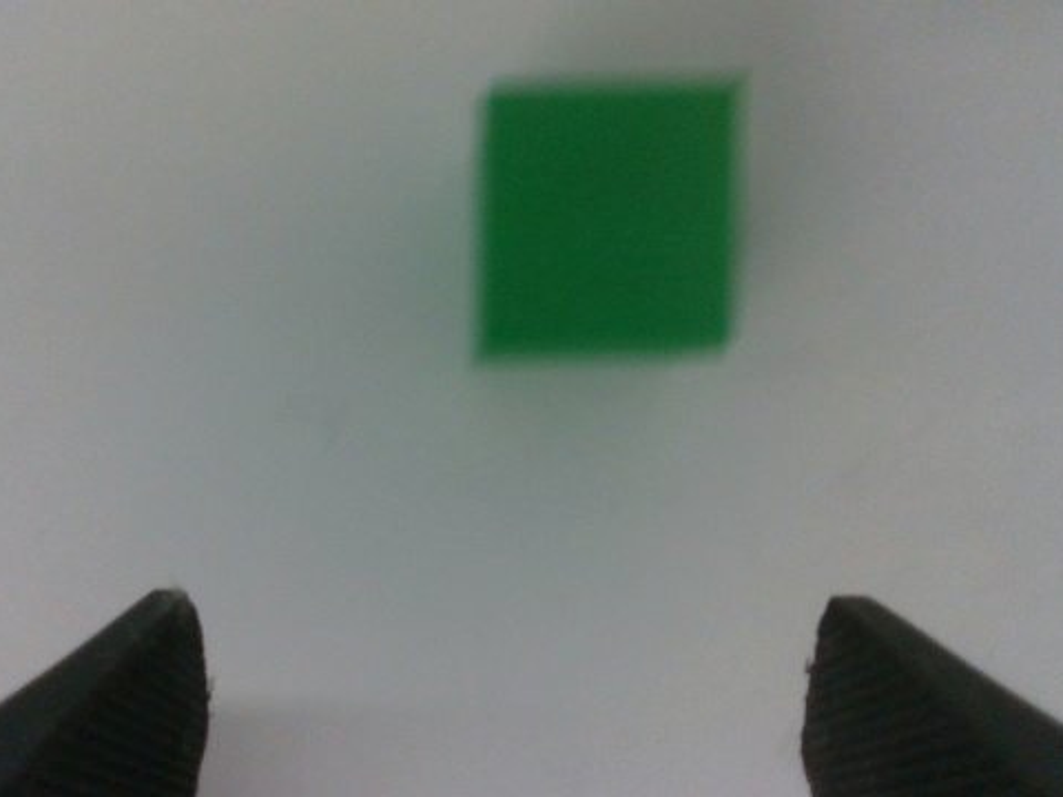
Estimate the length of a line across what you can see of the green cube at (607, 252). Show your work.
True span: about 5.2 cm
Opposite edges: (607, 85), (607, 350)
Apparent span = 350 - 85 = 265 px
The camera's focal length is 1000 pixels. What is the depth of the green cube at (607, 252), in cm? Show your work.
Depth = focal length * true span / apparent span = 1000 * 5.2 / 265 = 19.6 cm
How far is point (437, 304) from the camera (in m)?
0.241
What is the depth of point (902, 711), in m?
0.096
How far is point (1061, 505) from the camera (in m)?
0.240
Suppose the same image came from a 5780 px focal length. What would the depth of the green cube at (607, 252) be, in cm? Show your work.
Depth = focal length * true span / apparent span = 5780 * 5.2 / 265 = 113.4 cm
